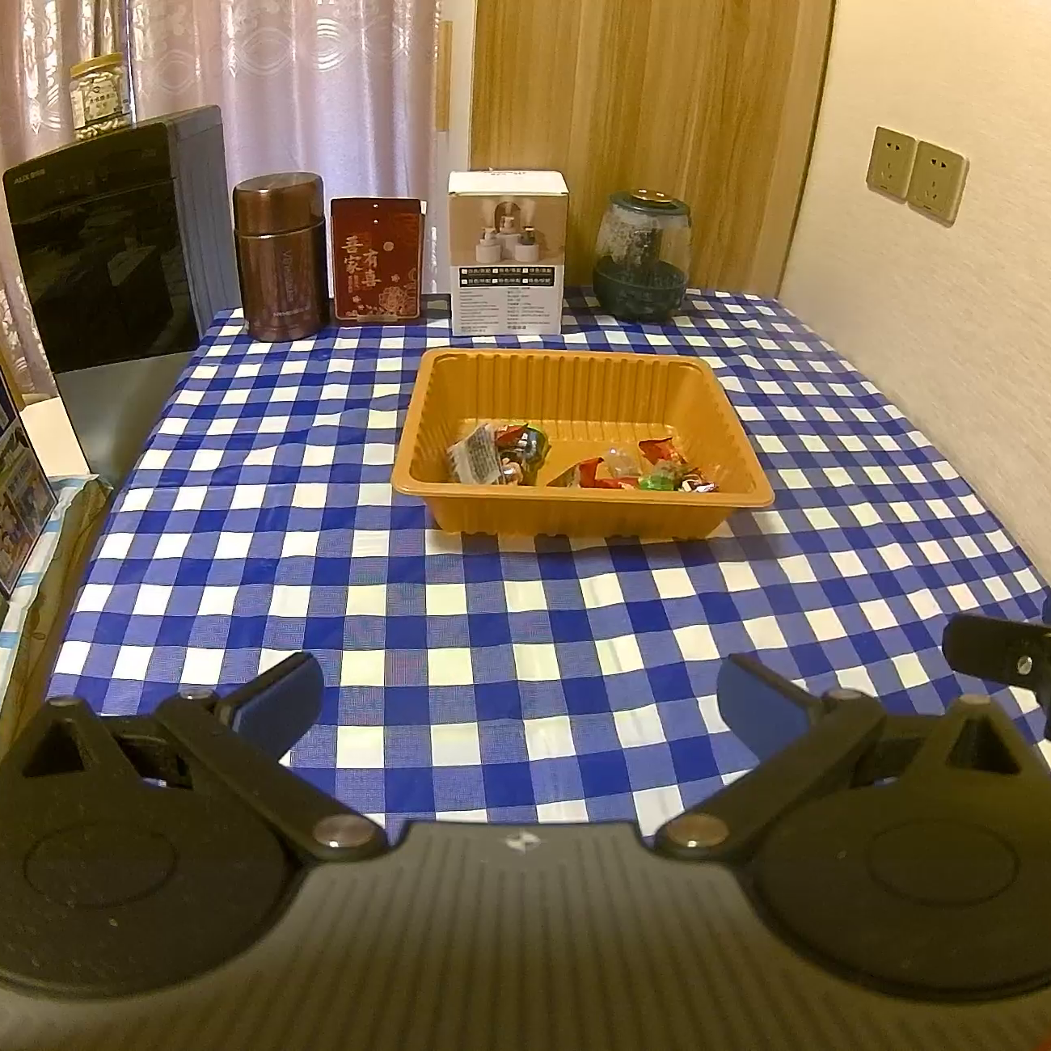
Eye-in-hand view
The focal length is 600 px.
How big is the orange tray @ (593, 403) along its longest side? Roughly is fine.
Roughly 0.27 m.
What's the depth of the orange tray @ (593, 403) in this frame? Roughly is fine.
Roughly 0.57 m.
Between the orange tray @ (593, 403) and the brown canister @ (279, 213), what's the distance? Roughly is fine.
Roughly 0.41 m.
